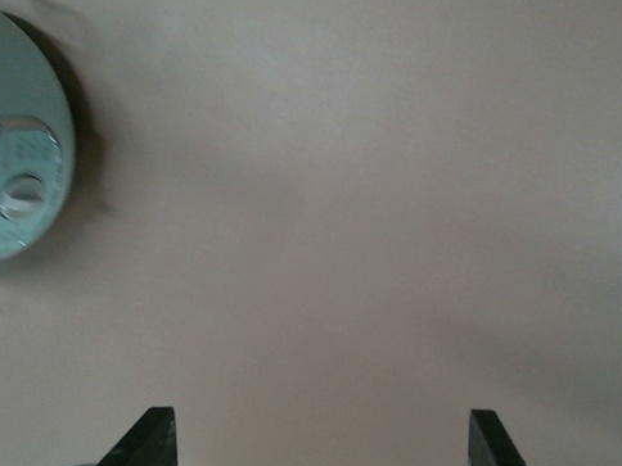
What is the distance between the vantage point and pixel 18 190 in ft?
1.38

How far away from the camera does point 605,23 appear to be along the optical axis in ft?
1.23

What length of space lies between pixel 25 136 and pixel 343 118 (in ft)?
0.85

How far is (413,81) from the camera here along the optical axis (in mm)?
419

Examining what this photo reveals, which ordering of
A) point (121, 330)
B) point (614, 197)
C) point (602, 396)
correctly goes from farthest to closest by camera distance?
point (121, 330) > point (602, 396) > point (614, 197)

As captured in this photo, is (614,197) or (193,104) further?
(193,104)

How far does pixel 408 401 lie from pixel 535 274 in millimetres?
168

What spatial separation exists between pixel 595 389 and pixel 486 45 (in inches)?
12.34

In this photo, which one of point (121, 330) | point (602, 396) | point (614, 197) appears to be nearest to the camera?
point (614, 197)

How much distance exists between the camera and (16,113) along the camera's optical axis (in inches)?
16.46

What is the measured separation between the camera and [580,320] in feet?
1.35

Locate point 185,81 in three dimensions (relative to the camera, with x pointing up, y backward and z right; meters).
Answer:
(0.138, -0.469, -0.113)

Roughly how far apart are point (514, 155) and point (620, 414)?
0.25 metres

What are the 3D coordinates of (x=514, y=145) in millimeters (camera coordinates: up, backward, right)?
(73, -405, 171)

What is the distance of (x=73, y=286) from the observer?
0.53m

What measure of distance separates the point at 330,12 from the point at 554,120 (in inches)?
8.18

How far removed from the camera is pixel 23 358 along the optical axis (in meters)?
0.56

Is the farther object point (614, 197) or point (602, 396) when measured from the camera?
point (602, 396)

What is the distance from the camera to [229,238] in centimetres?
48.2

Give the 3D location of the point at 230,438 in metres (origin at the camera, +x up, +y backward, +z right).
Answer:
(-0.213, -0.516, -0.082)

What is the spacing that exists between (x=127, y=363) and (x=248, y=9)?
0.37 metres

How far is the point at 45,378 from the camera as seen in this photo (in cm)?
56.2

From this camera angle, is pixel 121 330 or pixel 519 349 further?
pixel 121 330
